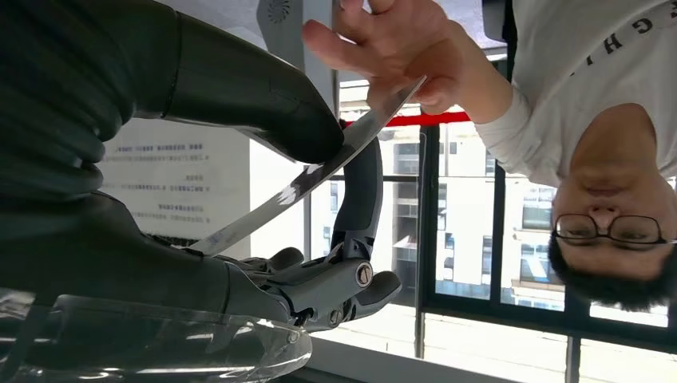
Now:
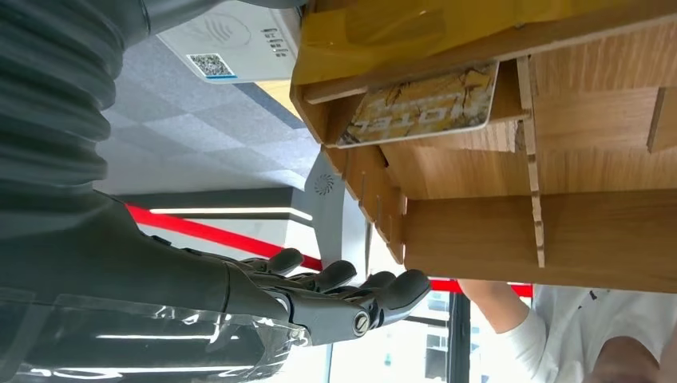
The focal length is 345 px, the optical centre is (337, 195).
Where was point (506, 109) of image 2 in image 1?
out of view
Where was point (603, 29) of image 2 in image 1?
out of view
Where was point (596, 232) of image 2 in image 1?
out of view
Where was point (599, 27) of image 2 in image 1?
out of view
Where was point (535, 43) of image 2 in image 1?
out of view
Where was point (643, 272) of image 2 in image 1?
out of view
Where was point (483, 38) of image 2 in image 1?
out of view
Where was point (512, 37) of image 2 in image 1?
out of view
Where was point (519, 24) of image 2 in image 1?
out of view
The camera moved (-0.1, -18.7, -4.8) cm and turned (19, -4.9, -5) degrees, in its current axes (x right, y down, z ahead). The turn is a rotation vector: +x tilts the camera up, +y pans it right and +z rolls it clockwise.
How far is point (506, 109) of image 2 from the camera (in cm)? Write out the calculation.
Match in image 1: out of view, so can't triangulate
Estimated depth ≈ 13.9 cm
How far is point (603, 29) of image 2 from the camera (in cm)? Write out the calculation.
Match in image 1: out of view, so can't triangulate
Estimated depth ≈ 10.5 cm
